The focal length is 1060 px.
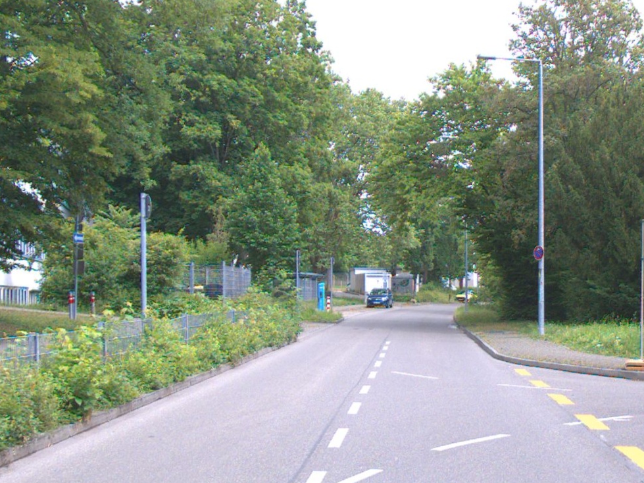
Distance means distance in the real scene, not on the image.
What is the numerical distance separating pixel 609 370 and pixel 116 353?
1186cm

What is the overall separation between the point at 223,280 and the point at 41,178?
2302 cm

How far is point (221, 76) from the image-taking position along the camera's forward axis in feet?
228

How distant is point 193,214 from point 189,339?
161 feet

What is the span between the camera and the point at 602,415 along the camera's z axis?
45.2 feet

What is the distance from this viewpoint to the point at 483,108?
45484 millimetres

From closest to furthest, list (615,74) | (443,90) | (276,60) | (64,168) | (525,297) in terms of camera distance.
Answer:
(64,168), (615,74), (443,90), (525,297), (276,60)

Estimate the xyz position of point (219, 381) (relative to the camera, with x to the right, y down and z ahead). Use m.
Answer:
(-1.74, 2.29, 18.48)

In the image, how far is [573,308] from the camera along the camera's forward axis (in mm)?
43750

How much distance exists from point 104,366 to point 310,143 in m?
66.4

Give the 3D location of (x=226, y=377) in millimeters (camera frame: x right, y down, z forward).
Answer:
(-1683, 2310, 19191)

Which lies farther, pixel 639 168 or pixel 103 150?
pixel 639 168

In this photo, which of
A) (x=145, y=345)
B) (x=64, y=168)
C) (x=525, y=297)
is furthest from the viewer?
(x=525, y=297)

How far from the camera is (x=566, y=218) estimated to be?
3568cm

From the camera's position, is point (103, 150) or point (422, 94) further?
point (422, 94)

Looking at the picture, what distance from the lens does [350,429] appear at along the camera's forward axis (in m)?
11.9

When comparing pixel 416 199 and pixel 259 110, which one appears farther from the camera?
pixel 259 110

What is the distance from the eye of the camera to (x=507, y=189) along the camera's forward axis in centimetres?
4927

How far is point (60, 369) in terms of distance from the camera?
1196 cm

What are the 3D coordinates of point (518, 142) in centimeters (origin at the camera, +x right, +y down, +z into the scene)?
(774, -375, 4169)

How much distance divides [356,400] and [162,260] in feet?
97.4

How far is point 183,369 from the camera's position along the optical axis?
16764mm

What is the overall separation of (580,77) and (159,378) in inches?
1051
